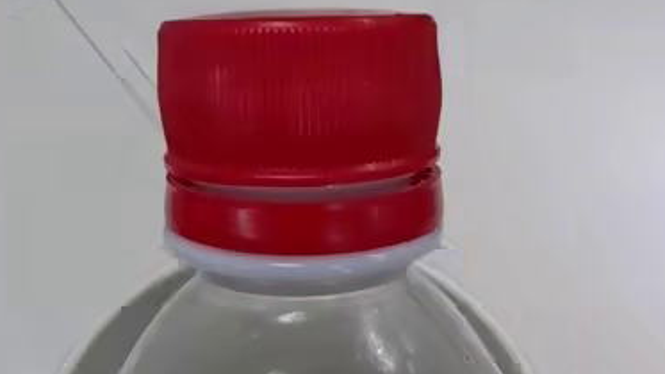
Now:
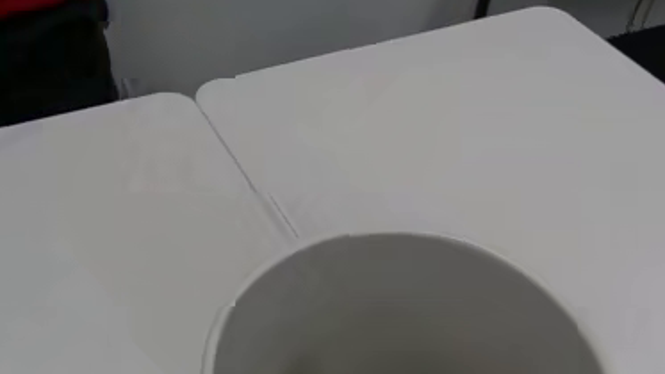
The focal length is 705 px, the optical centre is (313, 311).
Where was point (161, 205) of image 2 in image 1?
[28, 147]
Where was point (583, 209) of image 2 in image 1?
[537, 41]
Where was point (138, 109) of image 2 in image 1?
out of view
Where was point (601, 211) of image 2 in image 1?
[559, 39]
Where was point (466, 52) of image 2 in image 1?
out of view
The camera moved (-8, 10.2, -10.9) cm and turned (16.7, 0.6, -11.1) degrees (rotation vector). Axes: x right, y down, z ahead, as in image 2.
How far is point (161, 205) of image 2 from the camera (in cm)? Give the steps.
In image 1: (28, 147)
Lens distortion: small
Corrected for the turn = (28, 147) rotated by (-16.7, -0.6, 11.1) degrees = (46, 303)
Disparity in x = 46 - 161 = -115 px
Pixels from centre = 46 - 313 = -267 px
Depth = (focal length * move right - pixels from centre * move ahead) / disparity = (705 * (-8) - (-267) * (-10.9)) / (-115) = (-5640 - 2910.3) / (-115) = -8550.3 / (-115) = 74.4 cm
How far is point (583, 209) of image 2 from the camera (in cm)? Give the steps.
In image 1: (537, 41)
Lens distortion: small
Corrected for the turn = (537, 41) rotated by (-16.7, -0.6, 11.1) degrees = (542, 301)
Disparity in y = 301 - 209 = 92 px
Pixels from centre = 301 - 311 = -10 px
Depth = (focal length * move down - pixels from centre * move ahead) / disparity = (705 * 10.2 - (-10) * (-10.9)) / 92 = (7191 - 109) / 92 = 7082 / 92 = 77.0 cm
